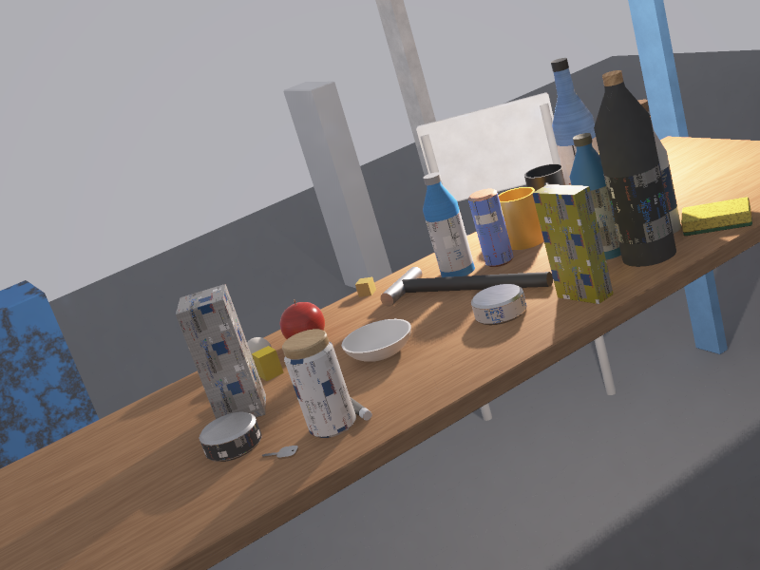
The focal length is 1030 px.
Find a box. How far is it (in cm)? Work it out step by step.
Pixel: (573, 242)
Edges: (560, 185), (585, 301)
Size in the image = √((585 − 560)² + (301 − 185)²) = 119 px
Actual size ≈ 18.7 cm
Depth = focal length × actual size ÷ size in the image = 1030 × 18.7 ÷ 119 = 161.9 cm
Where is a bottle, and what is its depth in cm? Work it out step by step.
Pixel: (633, 176)
Edges: (612, 72), (650, 265)
Size in the image = √((650 − 612)² + (265 − 72)²) = 197 px
Actual size ≈ 31.5 cm
Depth = focal length × actual size ÷ size in the image = 1030 × 31.5 ÷ 197 = 164.7 cm
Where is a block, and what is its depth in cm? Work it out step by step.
Pixel: (267, 363)
Edges: (262, 349), (273, 377)
Size in the image = √((273 − 262)² + (377 − 349)²) = 30 px
Actual size ≈ 5.0 cm
Depth = focal length × actual size ÷ size in the image = 1030 × 5.0 ÷ 30 = 171.7 cm
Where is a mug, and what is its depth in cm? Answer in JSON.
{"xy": [521, 218], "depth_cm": 186.8}
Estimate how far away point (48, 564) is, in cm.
132.2
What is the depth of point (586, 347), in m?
3.403
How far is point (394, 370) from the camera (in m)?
1.565
